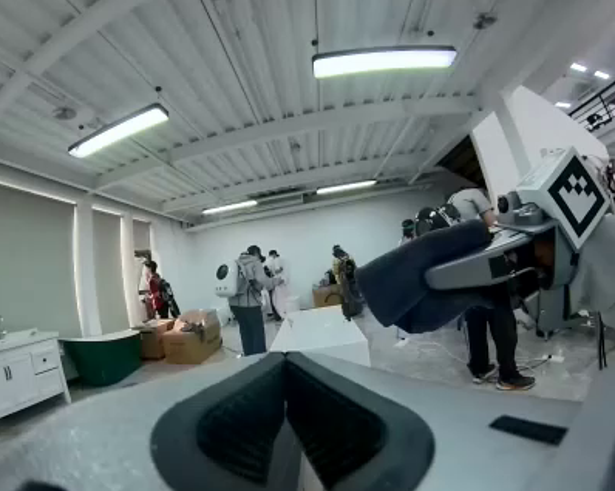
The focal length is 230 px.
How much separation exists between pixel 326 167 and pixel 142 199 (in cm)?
342.4

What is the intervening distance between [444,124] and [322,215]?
2.74 metres

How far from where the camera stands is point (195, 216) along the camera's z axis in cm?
463.6

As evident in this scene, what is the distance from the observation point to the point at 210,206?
435.8 cm

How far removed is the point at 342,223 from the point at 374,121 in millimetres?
2537

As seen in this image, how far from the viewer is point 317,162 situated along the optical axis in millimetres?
3867

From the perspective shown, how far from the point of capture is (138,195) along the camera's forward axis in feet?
11.41

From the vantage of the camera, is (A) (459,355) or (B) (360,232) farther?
(B) (360,232)

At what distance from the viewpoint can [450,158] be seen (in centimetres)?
386.8

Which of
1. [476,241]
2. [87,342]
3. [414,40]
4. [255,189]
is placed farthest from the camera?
[255,189]

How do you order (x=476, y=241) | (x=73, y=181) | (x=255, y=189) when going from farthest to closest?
(x=255, y=189) → (x=73, y=181) → (x=476, y=241)

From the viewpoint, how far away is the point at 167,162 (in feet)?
8.08

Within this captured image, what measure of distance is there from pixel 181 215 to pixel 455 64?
514.3 centimetres

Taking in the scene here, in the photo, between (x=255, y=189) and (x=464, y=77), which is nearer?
(x=464, y=77)

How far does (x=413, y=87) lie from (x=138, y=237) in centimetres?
497.4

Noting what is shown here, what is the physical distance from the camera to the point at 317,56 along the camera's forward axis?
52.83 inches

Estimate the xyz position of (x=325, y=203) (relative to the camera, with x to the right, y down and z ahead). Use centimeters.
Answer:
(35.8, -84.0, 457.1)

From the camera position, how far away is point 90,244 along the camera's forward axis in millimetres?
2563

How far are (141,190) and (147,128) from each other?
6.139 ft

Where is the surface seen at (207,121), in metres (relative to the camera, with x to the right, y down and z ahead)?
(-1.051, -1.352, 2.179)

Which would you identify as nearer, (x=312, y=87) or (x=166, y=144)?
(x=312, y=87)

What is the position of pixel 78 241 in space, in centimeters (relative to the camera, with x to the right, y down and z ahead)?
(-318.6, -3.6, 236.1)

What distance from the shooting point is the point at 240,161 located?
3.29 meters
